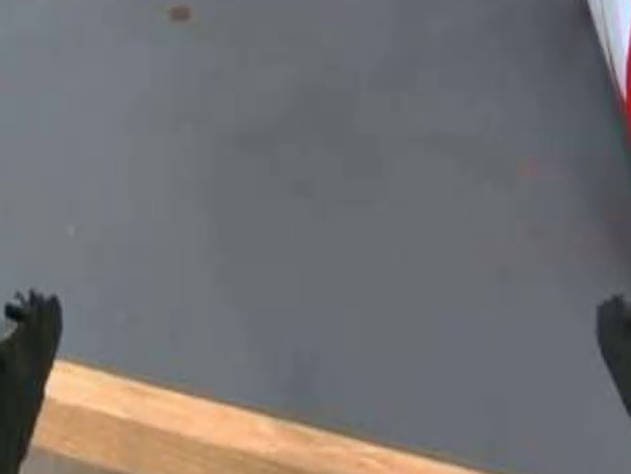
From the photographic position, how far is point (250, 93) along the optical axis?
13.10 inches

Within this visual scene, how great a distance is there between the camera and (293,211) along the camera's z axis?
0.909 ft

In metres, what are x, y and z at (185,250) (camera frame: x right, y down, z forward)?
(-0.051, 0.004, 0.259)

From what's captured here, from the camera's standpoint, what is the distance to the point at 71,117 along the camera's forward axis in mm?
314

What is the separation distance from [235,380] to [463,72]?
7.49 inches

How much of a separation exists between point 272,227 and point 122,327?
0.226ft

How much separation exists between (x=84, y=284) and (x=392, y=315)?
0.115 meters

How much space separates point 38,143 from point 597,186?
0.248 meters

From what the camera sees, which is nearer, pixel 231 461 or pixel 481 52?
pixel 231 461

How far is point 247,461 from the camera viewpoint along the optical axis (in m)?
0.208

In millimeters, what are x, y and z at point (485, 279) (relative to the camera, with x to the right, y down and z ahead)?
(65, 13, 258)

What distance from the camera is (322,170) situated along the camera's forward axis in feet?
0.969

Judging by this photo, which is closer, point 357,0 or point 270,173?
point 270,173

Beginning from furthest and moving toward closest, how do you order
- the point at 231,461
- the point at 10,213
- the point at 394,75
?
the point at 394,75 → the point at 10,213 → the point at 231,461

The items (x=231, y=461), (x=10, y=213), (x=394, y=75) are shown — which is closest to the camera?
(x=231, y=461)

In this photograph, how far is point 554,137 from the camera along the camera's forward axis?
31.7 cm

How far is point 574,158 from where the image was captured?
307mm

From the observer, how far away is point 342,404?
21.9 cm

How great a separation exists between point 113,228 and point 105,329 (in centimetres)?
4.3

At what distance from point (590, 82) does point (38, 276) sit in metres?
0.270

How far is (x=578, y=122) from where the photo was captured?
1.061 ft

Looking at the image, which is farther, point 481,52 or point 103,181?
point 481,52

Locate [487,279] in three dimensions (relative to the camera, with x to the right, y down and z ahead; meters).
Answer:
(0.066, 0.013, 0.258)
